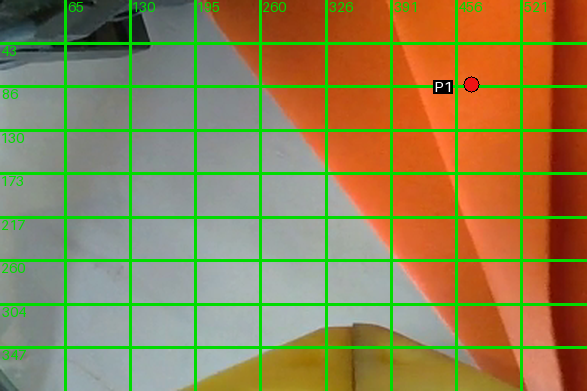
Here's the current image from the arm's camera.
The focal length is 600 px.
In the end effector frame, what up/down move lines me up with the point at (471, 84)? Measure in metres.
up 0.037 m
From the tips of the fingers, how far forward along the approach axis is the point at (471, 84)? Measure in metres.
0.024 m
